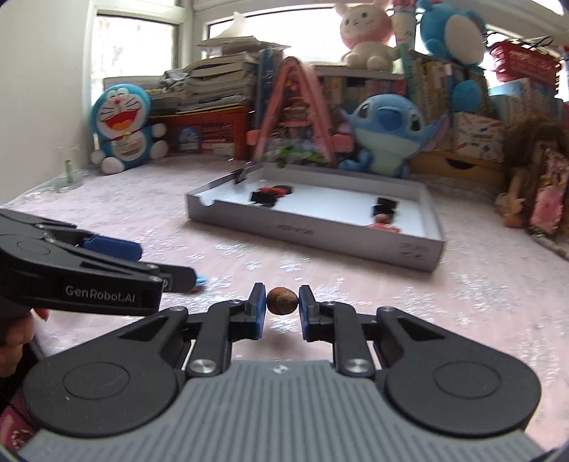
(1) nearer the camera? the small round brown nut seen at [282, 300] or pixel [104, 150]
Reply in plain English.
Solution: Of the small round brown nut seen at [282, 300] and pixel [104, 150], the lower depth value goes to the small round brown nut seen at [282, 300].
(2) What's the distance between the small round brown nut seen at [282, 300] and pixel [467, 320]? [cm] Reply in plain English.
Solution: The small round brown nut seen at [282, 300] and pixel [467, 320] are 16.5 centimetres apart.
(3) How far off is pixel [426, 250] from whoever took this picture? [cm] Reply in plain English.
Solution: Pixel [426, 250] sits 22.8 centimetres from the camera.
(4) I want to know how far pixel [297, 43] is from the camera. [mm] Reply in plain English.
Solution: Seen from the camera, pixel [297, 43] lies at a depth of 701 millimetres.
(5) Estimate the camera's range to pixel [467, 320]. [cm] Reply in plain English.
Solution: From where the picture was taken, pixel [467, 320] is about 17.2 centimetres away.
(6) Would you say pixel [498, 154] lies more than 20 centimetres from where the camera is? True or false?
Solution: true
